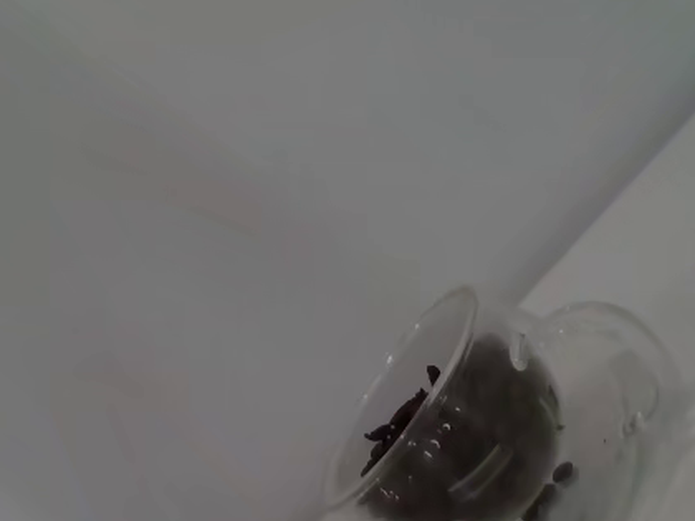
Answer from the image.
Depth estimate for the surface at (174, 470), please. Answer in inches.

The depth is 25.1 inches.

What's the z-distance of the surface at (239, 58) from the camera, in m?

Approximately 0.522 metres.

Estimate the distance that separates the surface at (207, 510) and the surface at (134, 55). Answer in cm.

That's roughly 29.4 centimetres.

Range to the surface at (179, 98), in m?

About 0.535 metres from the camera.

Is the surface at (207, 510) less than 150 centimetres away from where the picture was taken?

yes

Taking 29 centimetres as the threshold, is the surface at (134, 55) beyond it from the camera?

yes

